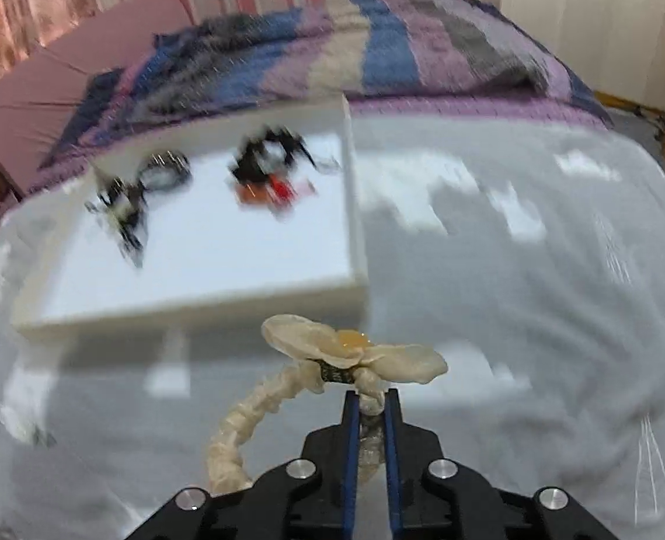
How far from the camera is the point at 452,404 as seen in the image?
0.607 ft

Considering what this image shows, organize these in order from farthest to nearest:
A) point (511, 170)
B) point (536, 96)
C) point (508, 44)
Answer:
point (508, 44) > point (536, 96) > point (511, 170)

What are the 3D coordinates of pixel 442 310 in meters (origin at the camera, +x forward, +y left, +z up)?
(0.222, -0.071, -0.026)

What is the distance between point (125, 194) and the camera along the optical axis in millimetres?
361

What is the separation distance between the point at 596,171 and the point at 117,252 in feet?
1.59

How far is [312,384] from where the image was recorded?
122mm

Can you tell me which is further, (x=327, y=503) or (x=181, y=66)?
(x=181, y=66)

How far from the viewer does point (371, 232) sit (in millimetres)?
271

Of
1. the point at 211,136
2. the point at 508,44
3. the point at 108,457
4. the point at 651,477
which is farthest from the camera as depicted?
the point at 508,44

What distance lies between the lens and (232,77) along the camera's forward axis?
3.675 ft

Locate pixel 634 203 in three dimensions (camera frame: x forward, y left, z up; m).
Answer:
(0.255, -0.289, 0.075)

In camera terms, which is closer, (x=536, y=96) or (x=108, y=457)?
(x=108, y=457)

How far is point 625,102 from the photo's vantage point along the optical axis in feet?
5.73

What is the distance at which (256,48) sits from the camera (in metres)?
1.33

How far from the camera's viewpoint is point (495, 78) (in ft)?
2.76

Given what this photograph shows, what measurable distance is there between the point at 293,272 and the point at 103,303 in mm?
179

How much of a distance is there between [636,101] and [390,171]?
283.0cm

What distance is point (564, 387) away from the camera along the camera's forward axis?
17.5 cm

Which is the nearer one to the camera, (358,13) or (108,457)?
(108,457)

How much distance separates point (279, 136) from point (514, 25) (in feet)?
5.78

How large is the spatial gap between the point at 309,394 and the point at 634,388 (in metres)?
0.21

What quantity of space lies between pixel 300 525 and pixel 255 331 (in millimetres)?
183

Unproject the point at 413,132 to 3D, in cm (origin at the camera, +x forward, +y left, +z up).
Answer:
(34.7, -8.0, 14.4)
